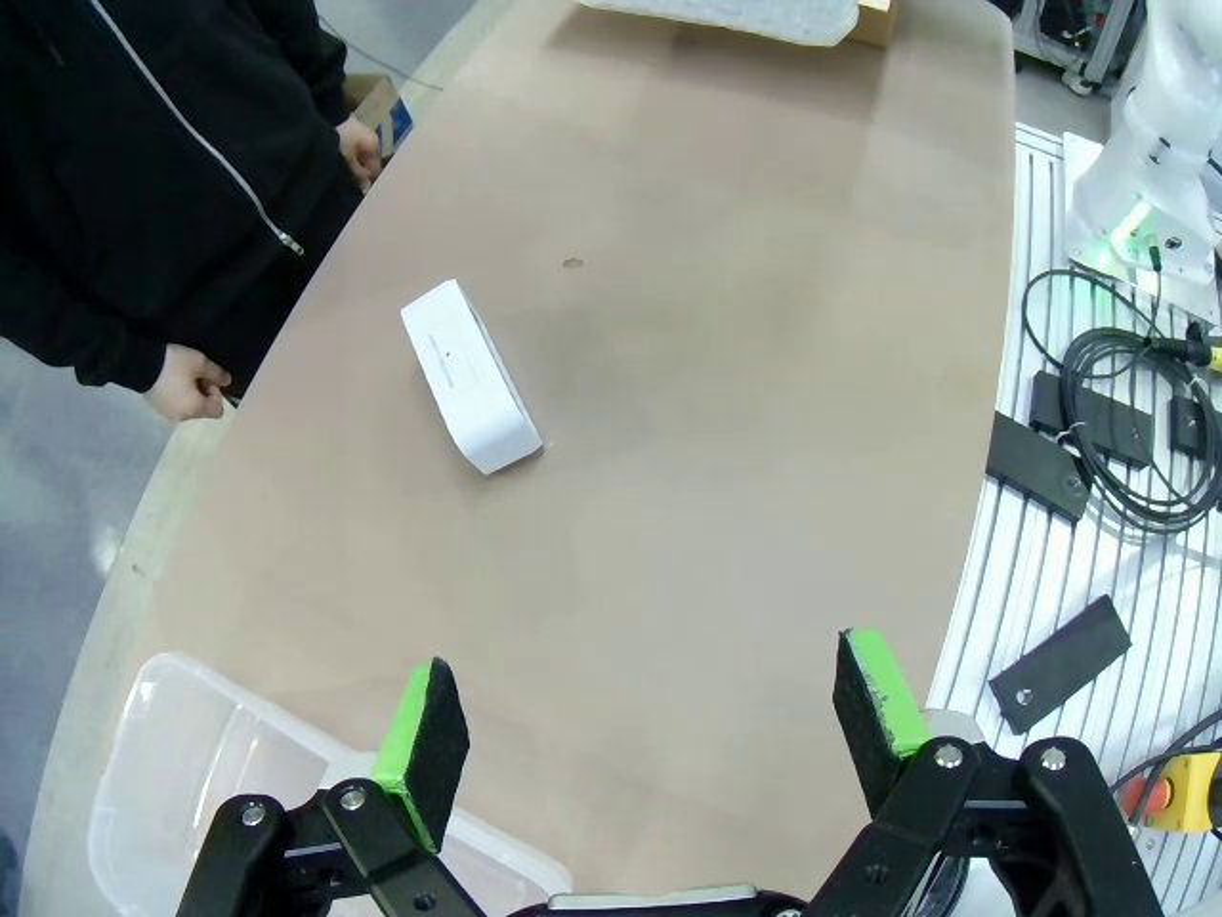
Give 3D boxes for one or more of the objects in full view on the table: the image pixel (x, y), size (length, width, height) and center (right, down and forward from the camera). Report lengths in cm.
- white box: [482, 409], [13.2, 5.2, 7.1], [-9.7, -5.2, 49.0] cm

